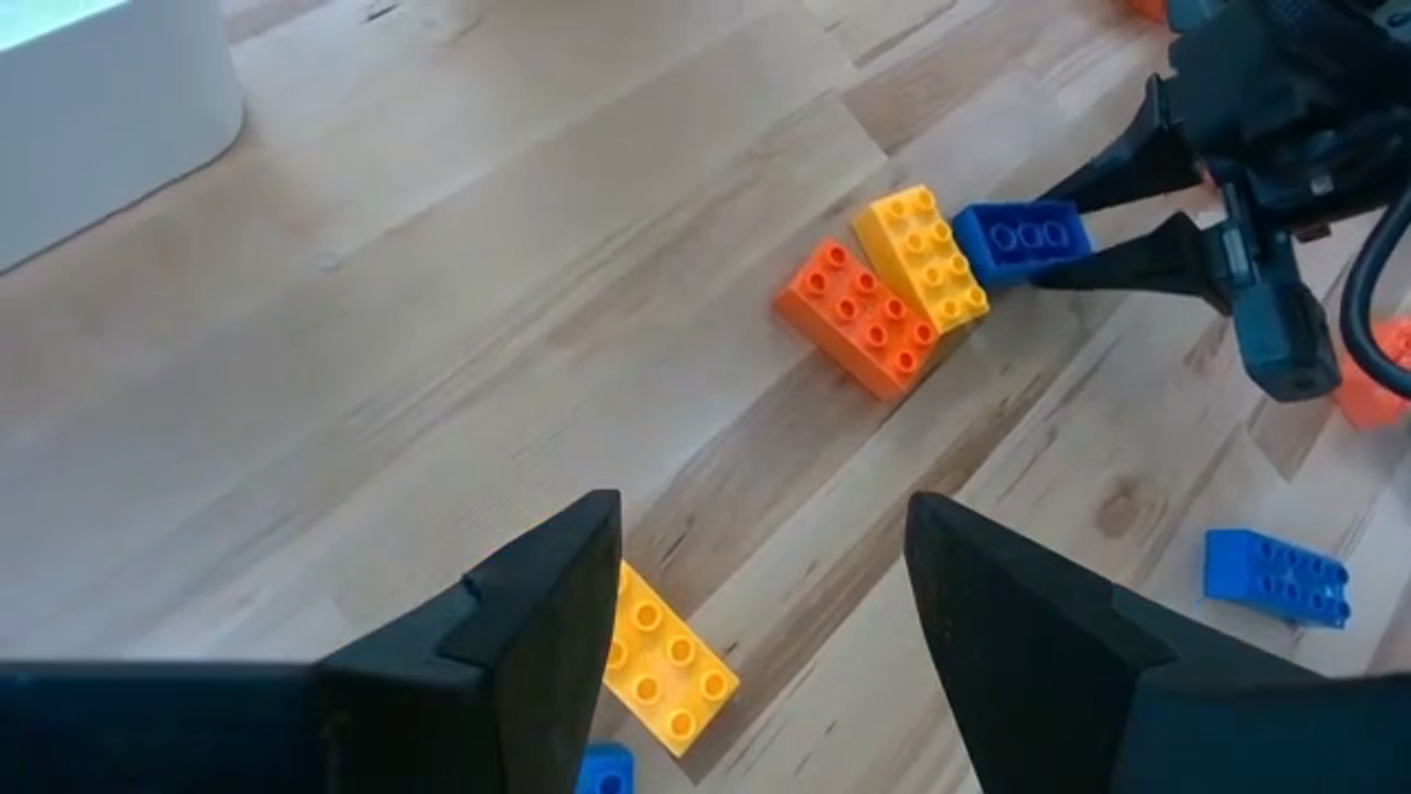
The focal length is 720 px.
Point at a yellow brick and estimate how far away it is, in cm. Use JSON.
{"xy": [905, 230], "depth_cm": 30.6}
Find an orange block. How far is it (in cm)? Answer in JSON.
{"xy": [834, 301], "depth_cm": 28.7}
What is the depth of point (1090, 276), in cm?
31.0
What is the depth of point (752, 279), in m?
0.30
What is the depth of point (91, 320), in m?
0.22
